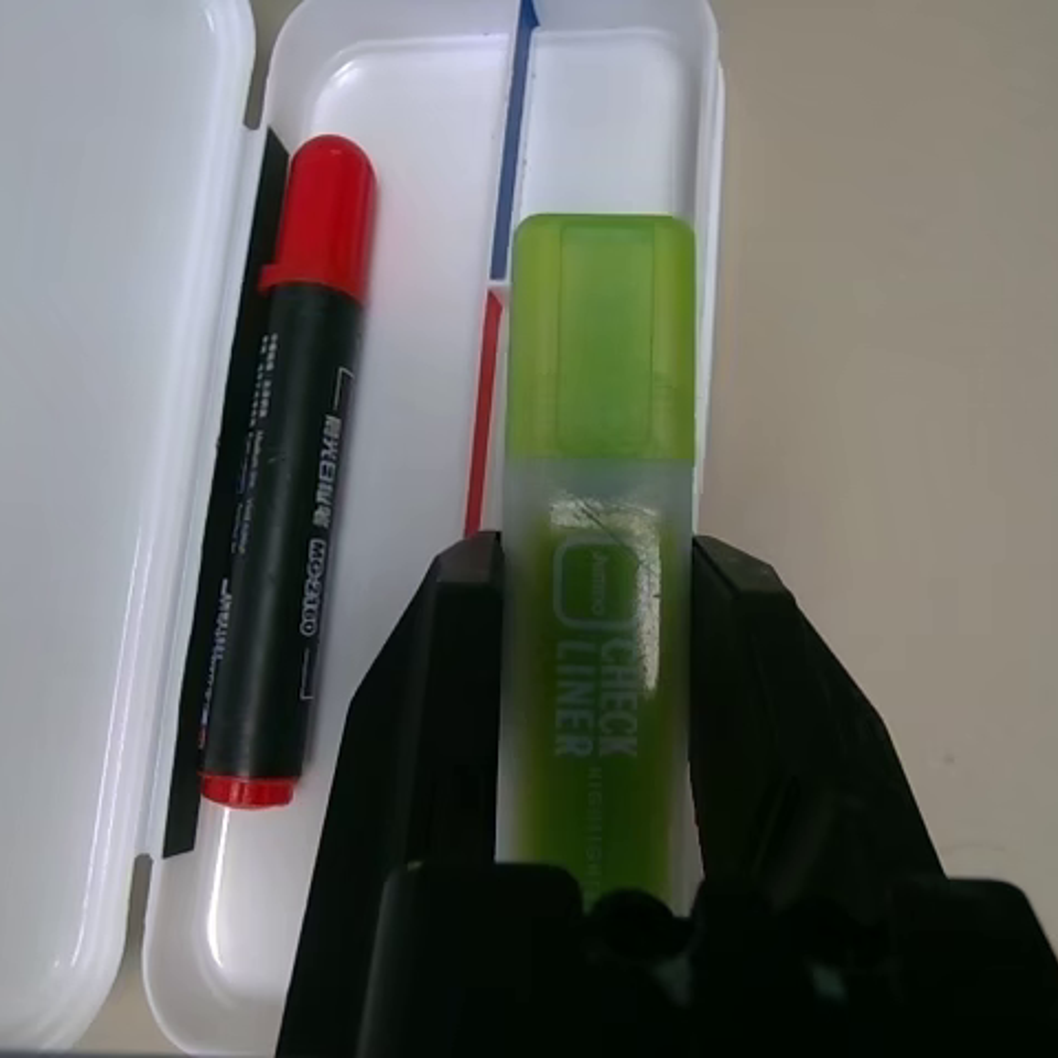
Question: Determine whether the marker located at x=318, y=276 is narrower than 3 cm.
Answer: yes

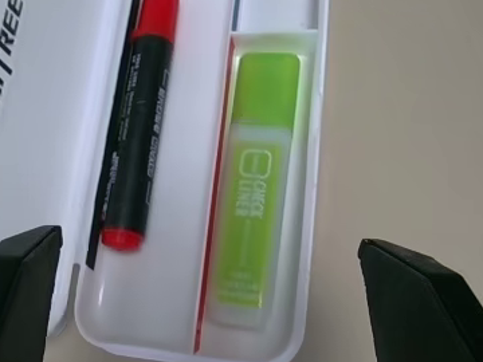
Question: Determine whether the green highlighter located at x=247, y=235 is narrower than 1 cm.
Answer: no

